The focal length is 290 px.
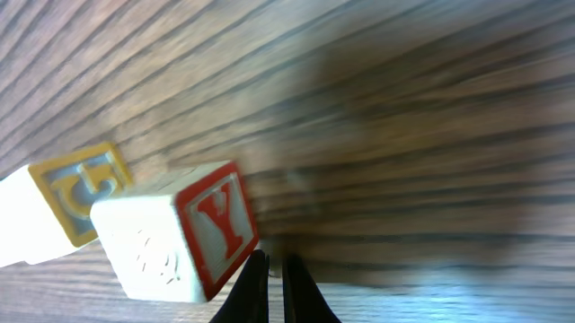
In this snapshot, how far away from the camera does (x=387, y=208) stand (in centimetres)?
7.8

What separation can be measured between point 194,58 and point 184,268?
59 millimetres

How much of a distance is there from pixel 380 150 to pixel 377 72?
19 millimetres

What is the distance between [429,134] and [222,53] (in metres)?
0.06

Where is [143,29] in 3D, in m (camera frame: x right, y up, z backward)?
(-0.044, 0.041, -0.089)

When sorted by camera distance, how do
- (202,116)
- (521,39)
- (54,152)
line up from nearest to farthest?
(521,39) < (202,116) < (54,152)

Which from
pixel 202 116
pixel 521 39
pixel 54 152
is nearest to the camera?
pixel 521 39

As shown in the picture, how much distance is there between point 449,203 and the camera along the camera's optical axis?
0.07m

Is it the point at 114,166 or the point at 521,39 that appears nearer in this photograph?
the point at 521,39

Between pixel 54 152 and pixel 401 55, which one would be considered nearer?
pixel 401 55

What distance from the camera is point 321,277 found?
0.09 meters

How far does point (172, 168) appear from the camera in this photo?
0.10 metres

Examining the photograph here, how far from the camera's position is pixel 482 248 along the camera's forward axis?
7.3 centimetres

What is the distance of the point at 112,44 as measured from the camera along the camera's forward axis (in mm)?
95

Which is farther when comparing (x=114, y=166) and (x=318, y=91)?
(x=114, y=166)

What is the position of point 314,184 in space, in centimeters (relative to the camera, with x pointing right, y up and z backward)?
(0.9, -0.7, -8.4)

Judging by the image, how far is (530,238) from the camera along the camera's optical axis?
0.07 meters

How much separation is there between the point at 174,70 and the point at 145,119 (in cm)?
2.2

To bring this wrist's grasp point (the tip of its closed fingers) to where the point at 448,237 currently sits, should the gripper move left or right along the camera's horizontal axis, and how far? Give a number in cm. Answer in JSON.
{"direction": "right", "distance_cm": 4.2}

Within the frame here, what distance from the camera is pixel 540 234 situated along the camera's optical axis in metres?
0.07

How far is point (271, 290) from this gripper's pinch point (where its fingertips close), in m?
0.03

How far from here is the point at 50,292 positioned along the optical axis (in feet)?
0.56

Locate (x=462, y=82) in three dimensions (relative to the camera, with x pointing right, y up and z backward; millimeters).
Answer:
(39, 17, -63)

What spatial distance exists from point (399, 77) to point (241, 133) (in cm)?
4.6

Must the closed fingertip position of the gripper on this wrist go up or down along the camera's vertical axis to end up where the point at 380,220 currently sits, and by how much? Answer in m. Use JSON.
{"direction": "up", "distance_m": 0.018}

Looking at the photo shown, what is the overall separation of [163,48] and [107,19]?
0.92 inches

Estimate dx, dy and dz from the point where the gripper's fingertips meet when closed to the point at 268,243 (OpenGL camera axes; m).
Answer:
(-0.005, 0.007, -0.003)
